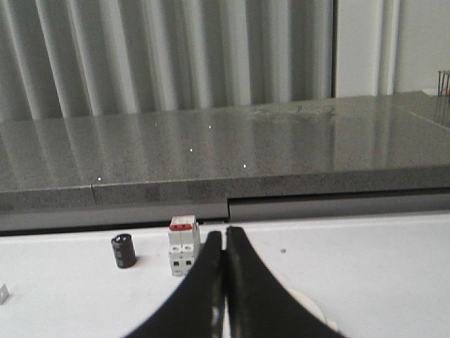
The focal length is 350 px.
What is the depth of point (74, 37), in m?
1.128
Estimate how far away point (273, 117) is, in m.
0.970
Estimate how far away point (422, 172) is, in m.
0.564
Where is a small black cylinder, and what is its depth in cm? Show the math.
Pixel: (122, 243)
Endpoints: (120, 235), (127, 267)
Size in the image = √((127 - 120)² + (267 - 235)²) = 33 px
Physical size ≈ 5.1 cm
Depth = focal length · physical size / size in the image = 350 · 5.1 / 33 = 54.1 cm
